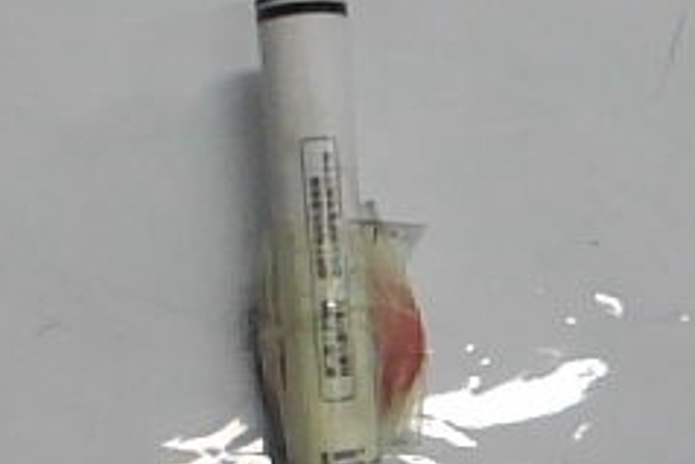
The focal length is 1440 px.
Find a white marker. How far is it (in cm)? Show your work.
Location: (316, 302)
Edges: (279, 369), (375, 362)
Span in the image = sqrt((375 - 279)**2 + (369 - 362)**2) = 96 px
Physical span ~ 1.7 cm
Distance from the camera = focal length * physical span / span in the image = 1440 * 1.7 / 96 = 25.5 cm
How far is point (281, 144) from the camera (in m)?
0.24
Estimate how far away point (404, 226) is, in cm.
26.9
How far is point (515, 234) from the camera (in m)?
0.27
